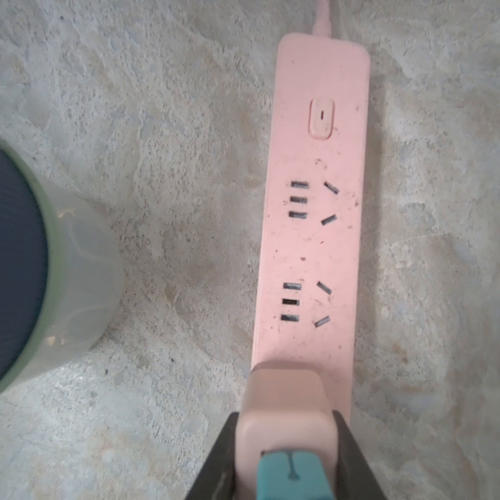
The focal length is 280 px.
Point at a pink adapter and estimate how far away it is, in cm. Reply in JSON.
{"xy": [304, 332], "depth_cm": 12.3}
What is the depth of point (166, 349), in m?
0.144
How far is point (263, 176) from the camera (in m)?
0.156
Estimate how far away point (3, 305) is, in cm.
6.9
